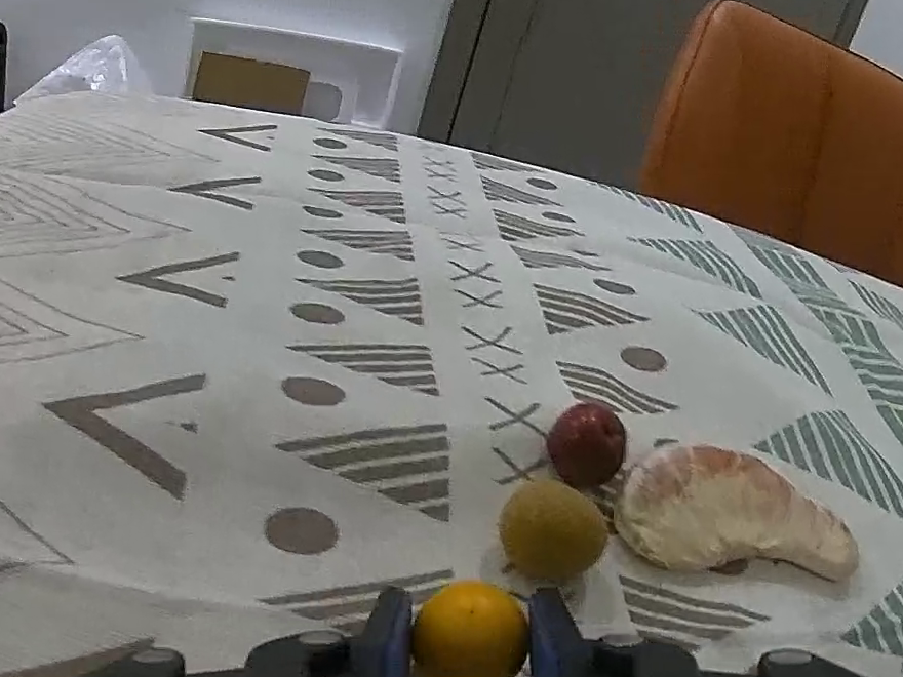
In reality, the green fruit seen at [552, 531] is 1.1 inches wide.
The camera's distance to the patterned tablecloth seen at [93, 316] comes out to 8.8 inches.
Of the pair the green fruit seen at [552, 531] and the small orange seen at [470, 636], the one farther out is the green fruit.
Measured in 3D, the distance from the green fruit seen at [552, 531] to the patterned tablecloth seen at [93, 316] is 6.2 inches.
